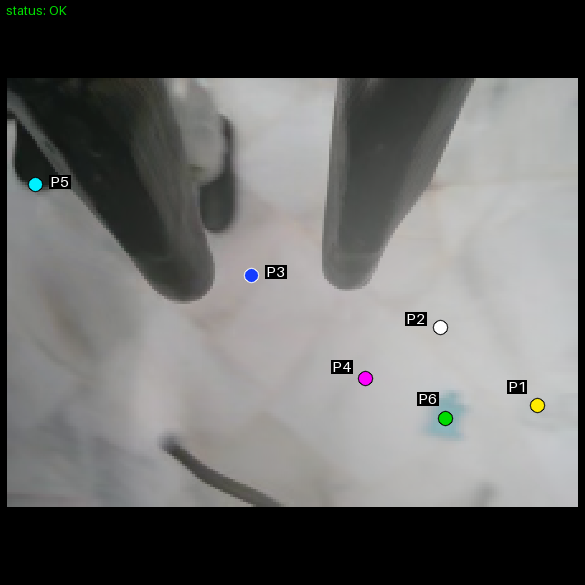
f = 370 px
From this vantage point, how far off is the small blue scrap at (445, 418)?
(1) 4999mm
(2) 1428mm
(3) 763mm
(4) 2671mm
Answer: 3
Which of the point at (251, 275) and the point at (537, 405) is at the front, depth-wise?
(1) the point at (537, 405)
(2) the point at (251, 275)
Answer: 2
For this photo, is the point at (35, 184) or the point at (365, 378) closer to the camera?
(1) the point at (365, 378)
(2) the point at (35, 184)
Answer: 2
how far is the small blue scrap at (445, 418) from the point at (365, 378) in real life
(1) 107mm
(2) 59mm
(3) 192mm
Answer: 3
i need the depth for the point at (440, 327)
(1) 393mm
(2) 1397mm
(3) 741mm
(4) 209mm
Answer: 3
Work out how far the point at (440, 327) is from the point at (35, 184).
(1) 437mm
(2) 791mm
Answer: 2
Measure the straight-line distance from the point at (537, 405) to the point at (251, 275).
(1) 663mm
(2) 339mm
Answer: 1
